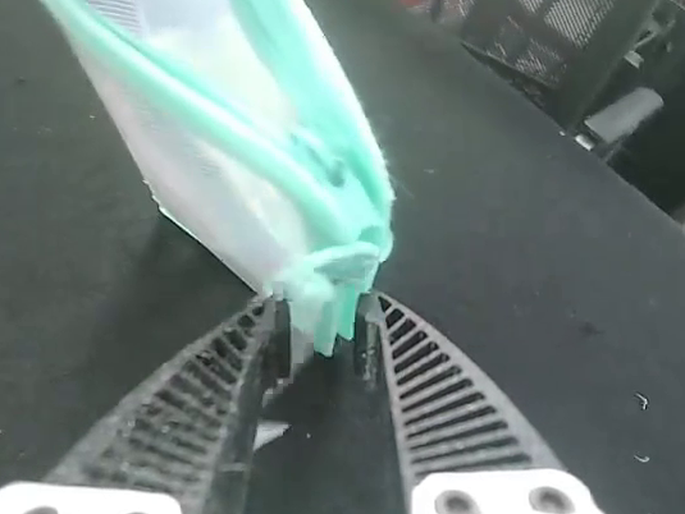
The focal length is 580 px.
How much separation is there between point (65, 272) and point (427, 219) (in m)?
0.206

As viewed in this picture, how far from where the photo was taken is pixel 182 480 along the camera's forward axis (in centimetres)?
8.3

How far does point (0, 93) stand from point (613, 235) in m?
0.395

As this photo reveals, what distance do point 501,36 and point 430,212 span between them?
0.320 m

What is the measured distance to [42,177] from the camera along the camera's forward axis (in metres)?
0.304

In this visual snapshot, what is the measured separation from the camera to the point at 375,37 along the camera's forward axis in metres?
0.467

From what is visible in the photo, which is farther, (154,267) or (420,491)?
(154,267)

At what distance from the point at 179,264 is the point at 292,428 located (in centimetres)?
10.1

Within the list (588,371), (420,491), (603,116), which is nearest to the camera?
(420,491)

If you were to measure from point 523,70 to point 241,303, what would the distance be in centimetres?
44.9

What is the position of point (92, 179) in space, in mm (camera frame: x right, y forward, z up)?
(-135, 313, 42)

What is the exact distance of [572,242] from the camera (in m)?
0.383

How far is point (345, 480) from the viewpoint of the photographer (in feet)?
0.845

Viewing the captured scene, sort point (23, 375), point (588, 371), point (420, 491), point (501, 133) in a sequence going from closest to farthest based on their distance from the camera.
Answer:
1. point (420, 491)
2. point (23, 375)
3. point (588, 371)
4. point (501, 133)

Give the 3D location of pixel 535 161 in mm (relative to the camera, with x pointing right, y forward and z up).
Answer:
(141, 424, 70)

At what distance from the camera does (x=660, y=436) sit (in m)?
0.313

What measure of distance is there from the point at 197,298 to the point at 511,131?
0.902 feet

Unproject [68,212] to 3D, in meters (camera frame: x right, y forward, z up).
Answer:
(-0.140, 0.296, 0.023)

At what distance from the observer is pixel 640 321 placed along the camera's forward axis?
357 millimetres

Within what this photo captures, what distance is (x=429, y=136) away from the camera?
41.1 cm

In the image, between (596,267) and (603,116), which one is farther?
(603,116)

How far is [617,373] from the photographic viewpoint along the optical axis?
32.9 centimetres

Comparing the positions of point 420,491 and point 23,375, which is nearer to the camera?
point 420,491
